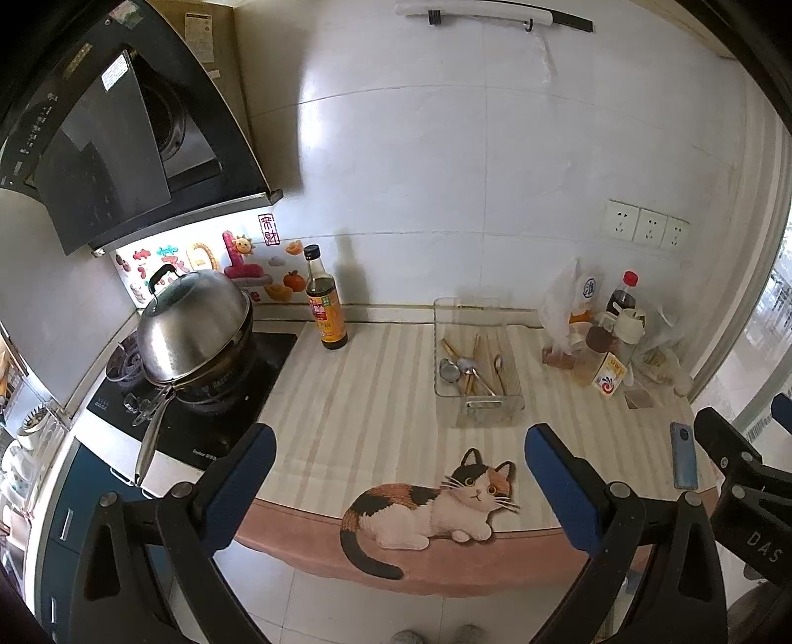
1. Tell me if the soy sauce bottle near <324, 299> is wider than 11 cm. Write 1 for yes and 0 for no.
0
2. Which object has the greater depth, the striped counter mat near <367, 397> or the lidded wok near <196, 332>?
striped counter mat
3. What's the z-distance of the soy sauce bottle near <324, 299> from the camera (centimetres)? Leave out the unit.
60.3
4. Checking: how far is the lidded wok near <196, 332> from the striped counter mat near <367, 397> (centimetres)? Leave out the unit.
35.8
